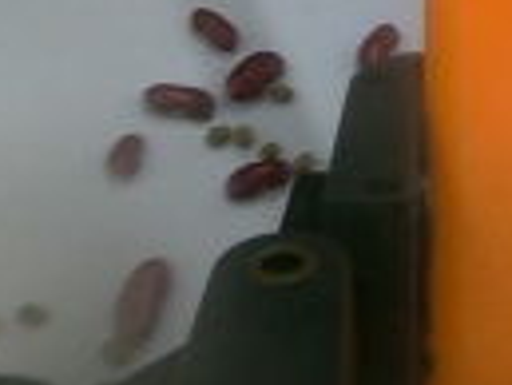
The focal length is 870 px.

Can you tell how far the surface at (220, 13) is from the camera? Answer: 22.4 cm
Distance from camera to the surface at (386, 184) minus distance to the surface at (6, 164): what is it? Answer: -12.3 cm
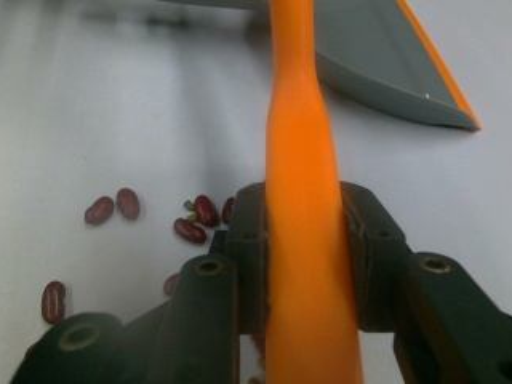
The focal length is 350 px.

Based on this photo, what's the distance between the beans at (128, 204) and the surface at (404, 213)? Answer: 13.9 cm
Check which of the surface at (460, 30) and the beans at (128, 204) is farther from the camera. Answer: the surface at (460, 30)
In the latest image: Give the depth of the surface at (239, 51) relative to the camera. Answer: 23.6 cm
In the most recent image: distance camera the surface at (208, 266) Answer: 7.2 cm
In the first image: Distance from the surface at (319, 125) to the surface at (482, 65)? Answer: 12.4 cm
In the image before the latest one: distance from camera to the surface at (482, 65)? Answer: 8.4 cm
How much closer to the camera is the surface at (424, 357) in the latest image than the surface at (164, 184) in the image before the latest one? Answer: 13.8 cm
